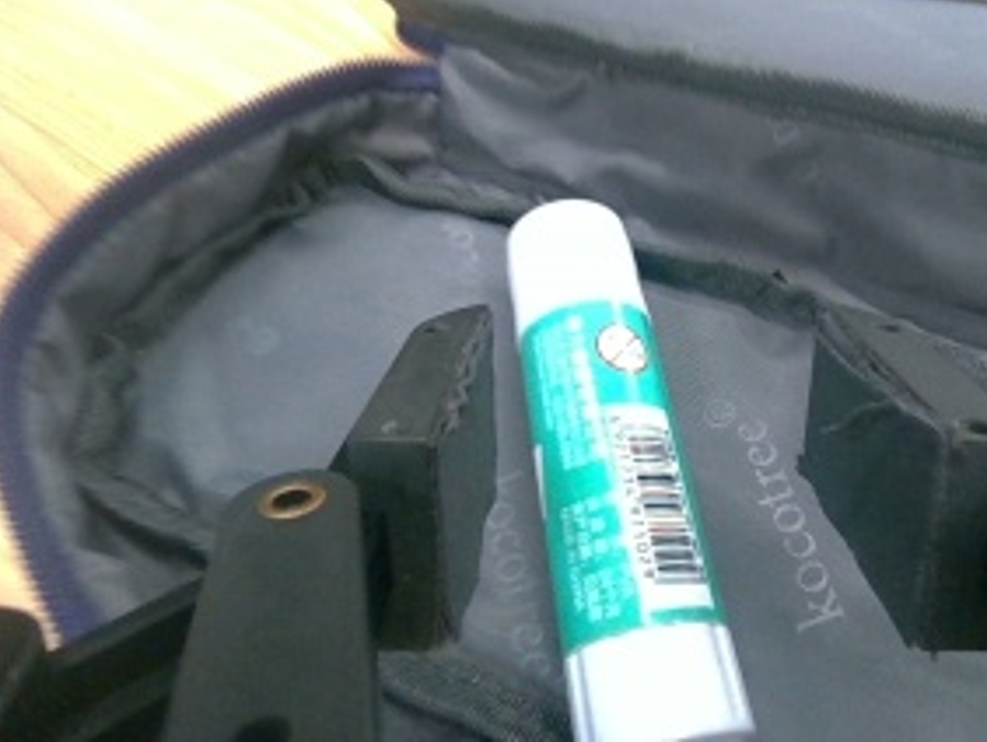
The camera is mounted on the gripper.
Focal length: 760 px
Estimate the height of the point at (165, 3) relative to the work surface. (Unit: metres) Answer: It's 0.000m up.
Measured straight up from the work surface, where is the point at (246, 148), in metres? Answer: It's 0.033m up.
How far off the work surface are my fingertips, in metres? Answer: I'd estimate 0.045m.
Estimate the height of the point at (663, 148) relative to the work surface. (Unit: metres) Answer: It's 0.024m up.
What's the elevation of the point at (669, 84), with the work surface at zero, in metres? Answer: It's 0.035m up.
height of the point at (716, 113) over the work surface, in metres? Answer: Its height is 0.033m.
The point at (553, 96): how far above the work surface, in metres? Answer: It's 0.028m up.
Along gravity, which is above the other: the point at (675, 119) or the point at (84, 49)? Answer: It's the point at (675, 119).
